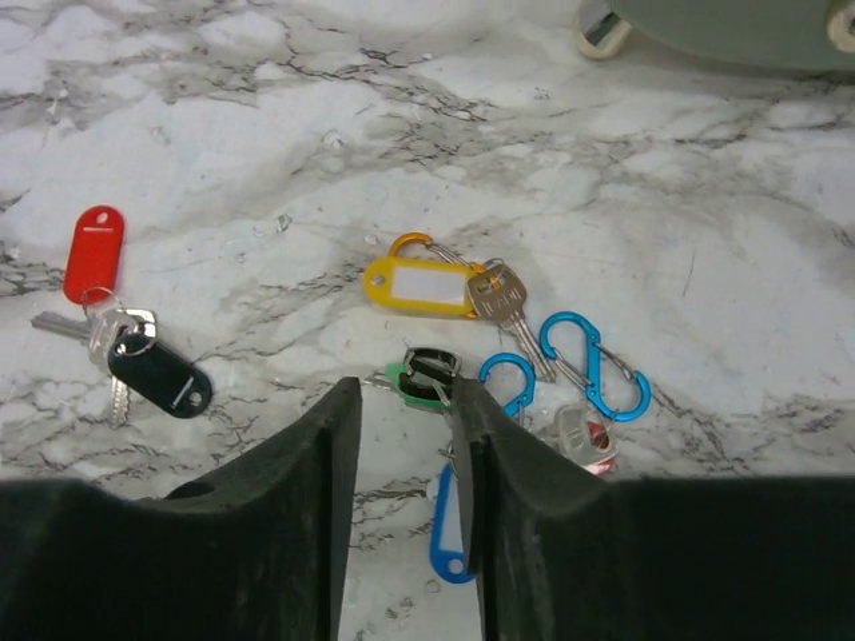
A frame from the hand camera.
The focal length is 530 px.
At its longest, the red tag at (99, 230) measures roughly 4.7 cm.
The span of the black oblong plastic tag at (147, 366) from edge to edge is 2.3 cm.
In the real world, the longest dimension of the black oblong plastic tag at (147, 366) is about 4.9 cm.
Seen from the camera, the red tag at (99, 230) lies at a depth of 24.1 cm.
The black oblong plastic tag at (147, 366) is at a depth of 22.4 cm.
